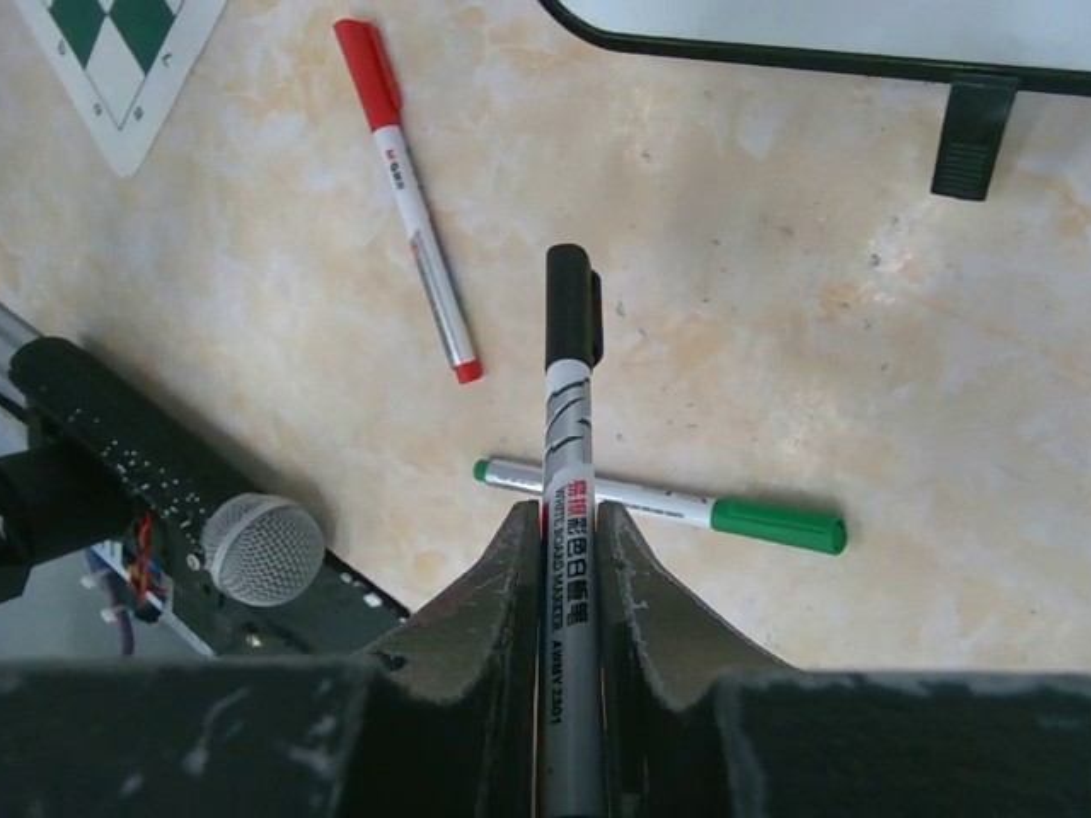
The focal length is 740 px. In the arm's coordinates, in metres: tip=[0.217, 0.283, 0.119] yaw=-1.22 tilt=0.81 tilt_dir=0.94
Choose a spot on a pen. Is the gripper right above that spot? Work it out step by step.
Pen: at (571, 711)
Spot straight below the gripper: (745, 415)
Offset right in the image ≈ 0.025 m (as if seen from straight overhead; perspective puts the point's pixel left of the landing spot)
Offset up in the image ≈ -0.011 m
Image right, in the arm's axes = (cos(yaw), sin(yaw)) = (cos(-1.22), sin(-1.22)) = (0.344, -0.939)
Image up, in the arm's axes = (-sin(yaw), cos(yaw)) = (0.939, 0.344)
Move = offset right × image right + offset up × image up = 0.025 × (0.344, -0.939) + (-0.011) × (0.939, 0.344) = (-0.002, -0.027) m
Goal = tip + move = (0.217, 0.283) + (-0.002, -0.027) = (0.215, 0.256) m
Length of the move = √((-0.002)² + (-0.027)²) = 0.027 m
Lined up (within 0.02 m)? 0.027 ≥ 0.02, so no
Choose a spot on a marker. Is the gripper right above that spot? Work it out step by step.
Marker: at (357, 33)
Spot straight below the gripper: (745, 415)
Offset right in the image ≈ -0.147 m
Offset up in the image ≈ 0.128 m
Image right, in the arm's axes = (cos(yaw), sin(yaw)) = (cos(-1.22), sin(-1.22)) = (0.344, -0.939)
Image up, in the arm's axes = (-sin(yaw), cos(yaw)) = (0.939, 0.344)
Move = offset right × image right + offset up × image up = -0.147 × (0.344, -0.939) + 0.128 × (0.939, 0.344) = (0.070, 0.182) m
Goal = tip + move = (0.217, 0.283) + (0.070, 0.182) = (0.287, 0.465) m
Length of the move = √(0.070² + 0.182²) = 0.195 m
Lined up (within 0.02 m)? 0.195 ≥ 0.02, so no
